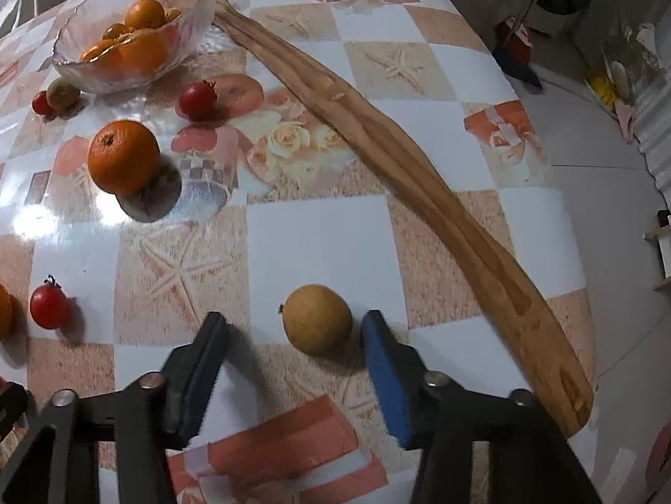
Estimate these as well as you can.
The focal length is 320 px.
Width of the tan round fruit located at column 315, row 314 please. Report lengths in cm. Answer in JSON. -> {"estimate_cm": 2.4}
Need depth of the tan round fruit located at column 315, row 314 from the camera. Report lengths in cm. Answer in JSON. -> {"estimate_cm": 10.5}
